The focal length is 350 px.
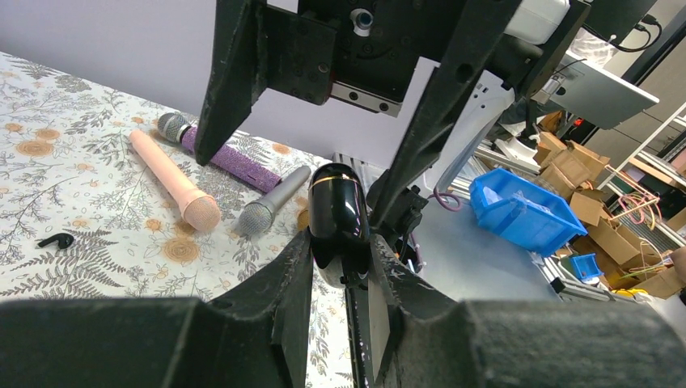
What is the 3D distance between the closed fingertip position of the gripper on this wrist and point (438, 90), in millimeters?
80

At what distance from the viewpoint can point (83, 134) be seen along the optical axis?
21.66 inches

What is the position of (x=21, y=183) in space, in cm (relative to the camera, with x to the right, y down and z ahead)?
(-41.0, -1.7, 43.6)

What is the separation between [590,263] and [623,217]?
1.131 metres

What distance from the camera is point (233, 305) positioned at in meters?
0.074

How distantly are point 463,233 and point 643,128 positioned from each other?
14.510ft

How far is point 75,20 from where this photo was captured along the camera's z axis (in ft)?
2.101

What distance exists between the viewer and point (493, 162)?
1.361 m

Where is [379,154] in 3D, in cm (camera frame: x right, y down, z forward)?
(8.8, -10.8, 87.8)

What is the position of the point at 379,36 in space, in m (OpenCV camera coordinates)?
(0.019, -0.086, 0.185)

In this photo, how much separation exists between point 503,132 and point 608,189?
10.281 feet

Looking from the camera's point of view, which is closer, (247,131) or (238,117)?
(238,117)

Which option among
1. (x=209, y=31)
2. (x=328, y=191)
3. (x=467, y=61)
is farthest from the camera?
(x=209, y=31)

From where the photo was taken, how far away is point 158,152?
54.5 cm

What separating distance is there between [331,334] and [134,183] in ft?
1.184

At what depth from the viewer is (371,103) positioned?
0.703 ft

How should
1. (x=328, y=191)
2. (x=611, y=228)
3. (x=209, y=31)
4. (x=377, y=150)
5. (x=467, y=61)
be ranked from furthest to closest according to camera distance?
(x=611, y=228) → (x=377, y=150) → (x=209, y=31) → (x=467, y=61) → (x=328, y=191)

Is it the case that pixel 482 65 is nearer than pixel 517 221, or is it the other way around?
pixel 482 65

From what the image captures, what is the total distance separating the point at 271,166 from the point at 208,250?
0.265 m

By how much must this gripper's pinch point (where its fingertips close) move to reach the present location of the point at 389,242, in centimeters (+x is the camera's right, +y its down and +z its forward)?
(7.7, 5.5, 43.1)

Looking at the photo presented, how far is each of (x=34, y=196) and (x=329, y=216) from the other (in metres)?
0.488

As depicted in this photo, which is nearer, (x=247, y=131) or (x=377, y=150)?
(x=247, y=131)

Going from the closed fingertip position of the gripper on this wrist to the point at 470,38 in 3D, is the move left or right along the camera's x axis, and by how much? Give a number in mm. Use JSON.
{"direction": "right", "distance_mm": 56}

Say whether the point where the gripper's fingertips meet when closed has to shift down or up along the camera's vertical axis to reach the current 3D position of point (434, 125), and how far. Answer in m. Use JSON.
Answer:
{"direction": "up", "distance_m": 0.051}

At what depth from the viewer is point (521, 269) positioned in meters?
0.783

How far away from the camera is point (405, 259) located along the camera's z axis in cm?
64.4

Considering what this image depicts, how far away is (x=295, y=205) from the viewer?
0.629 meters
